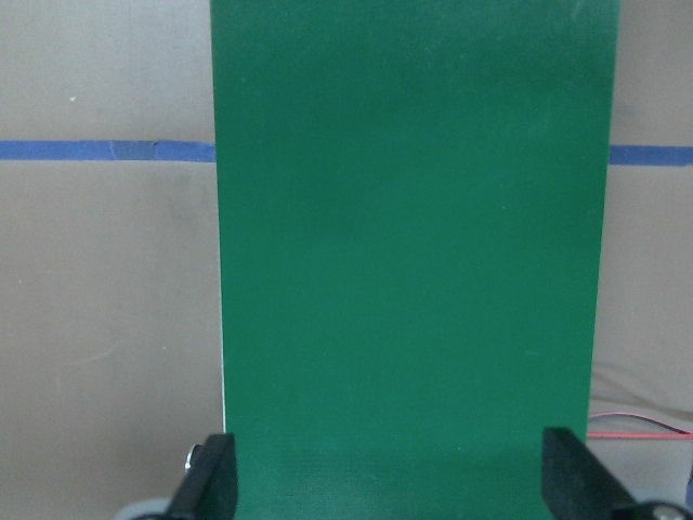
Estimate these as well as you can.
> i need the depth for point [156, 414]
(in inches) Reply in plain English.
The camera sees point [156, 414] at a depth of 11.2 in.
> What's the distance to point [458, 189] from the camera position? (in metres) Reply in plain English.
Point [458, 189] appears at a camera distance of 0.194 m.
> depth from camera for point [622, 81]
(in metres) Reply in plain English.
Point [622, 81] lies at roughly 0.252 m from the camera.
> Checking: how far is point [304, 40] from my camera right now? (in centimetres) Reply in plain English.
Along the camera's viewing axis, point [304, 40] is 18.6 cm out.
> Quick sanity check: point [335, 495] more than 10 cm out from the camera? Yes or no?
Yes.
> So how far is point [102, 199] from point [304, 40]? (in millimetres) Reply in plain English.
Measured in 3D, the distance from point [102, 199] to point [304, 40] is 148 mm.
